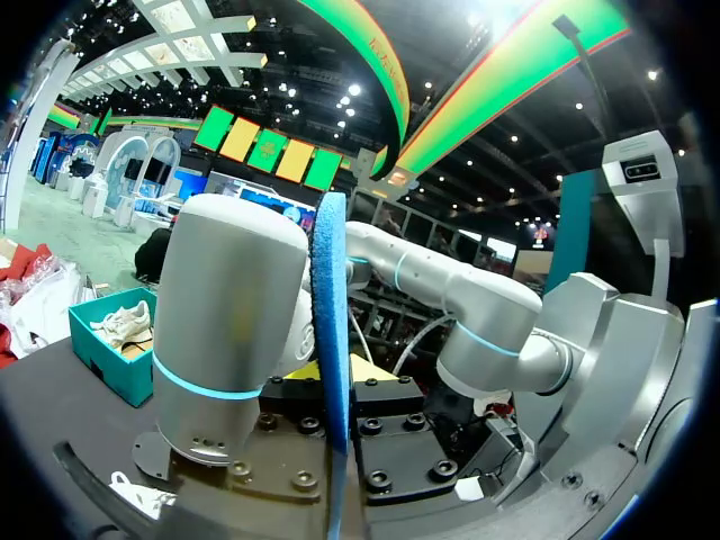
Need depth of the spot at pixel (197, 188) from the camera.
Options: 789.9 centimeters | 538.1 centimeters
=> 538.1 centimeters
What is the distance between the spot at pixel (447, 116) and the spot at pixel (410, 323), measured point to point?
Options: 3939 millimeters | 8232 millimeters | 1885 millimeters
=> 3939 millimeters
